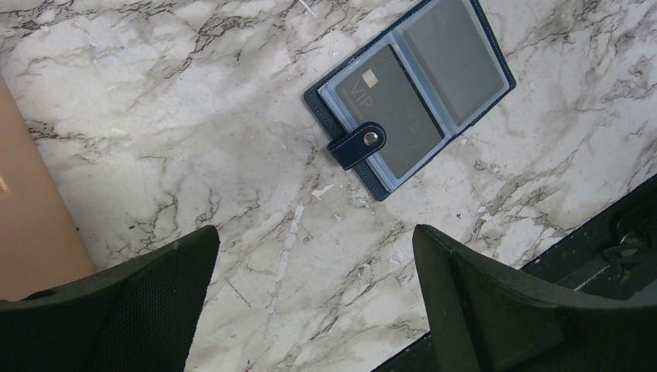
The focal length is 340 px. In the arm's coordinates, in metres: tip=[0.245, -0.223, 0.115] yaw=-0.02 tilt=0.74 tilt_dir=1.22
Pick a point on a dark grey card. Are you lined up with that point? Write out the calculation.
Dark grey card: at (377, 91)
Spot straight below the gripper: (278, 190)
Gap right in the image ≈ 0.072 m
Gap up in the image ≈ 0.072 m
Image right, in the arm's axes = (cos(yaw), sin(yaw)) = (cos(-0.02), sin(-0.02)) = (1.000, -0.020)
Image up, in the arm's axes = (-sin(yaw), cos(yaw)) = (0.020, 1.000)
Move = gap right · image right + gap up · image up = 0.072 · (1.000, -0.020) + 0.072 · (0.020, 1.000) = (0.073, 0.071) m
New position = tip + move = (0.245, -0.223) + (0.073, 0.071) = (0.318, -0.152) m
Length of the move = √(0.073² + 0.071²) = 0.102 m
Lined up (within 0.02 m)? 0.102 ≥ 0.02, so no
